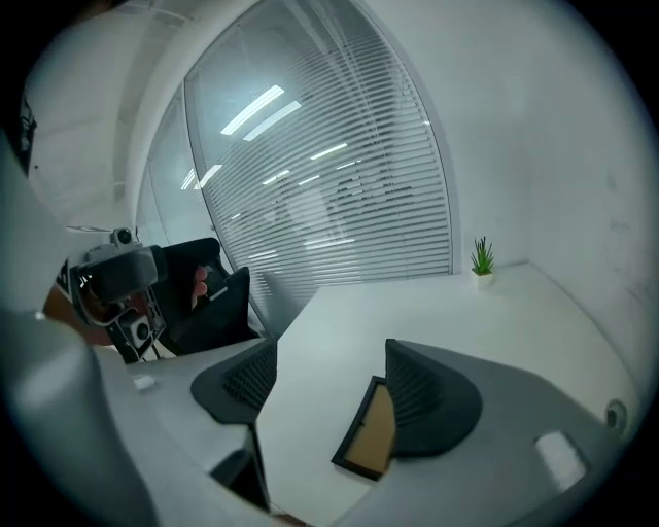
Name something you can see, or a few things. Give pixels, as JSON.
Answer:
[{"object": "small potted plant", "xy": [481, 257]}]

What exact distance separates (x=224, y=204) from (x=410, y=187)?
34.13 inches

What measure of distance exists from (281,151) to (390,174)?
1.354 feet

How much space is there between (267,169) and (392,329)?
2.351 ft

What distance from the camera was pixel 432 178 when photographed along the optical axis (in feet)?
1.281

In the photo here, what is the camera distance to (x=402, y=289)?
472 mm

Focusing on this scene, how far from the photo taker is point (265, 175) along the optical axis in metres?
0.576

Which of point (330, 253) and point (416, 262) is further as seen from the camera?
point (330, 253)

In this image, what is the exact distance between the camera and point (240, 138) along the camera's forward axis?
535 mm

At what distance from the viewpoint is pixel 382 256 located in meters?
0.550

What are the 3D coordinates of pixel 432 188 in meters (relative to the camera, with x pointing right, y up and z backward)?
(0.319, 0.227, -0.403)

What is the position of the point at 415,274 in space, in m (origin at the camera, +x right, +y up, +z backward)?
(0.313, -0.044, -0.526)

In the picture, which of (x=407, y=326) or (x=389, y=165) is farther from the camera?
(x=389, y=165)

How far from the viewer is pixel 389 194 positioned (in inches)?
18.11

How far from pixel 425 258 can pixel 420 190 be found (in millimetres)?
229

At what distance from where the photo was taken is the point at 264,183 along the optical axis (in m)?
0.595

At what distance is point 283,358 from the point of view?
34.9 centimetres

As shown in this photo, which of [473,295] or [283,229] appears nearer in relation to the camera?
[473,295]
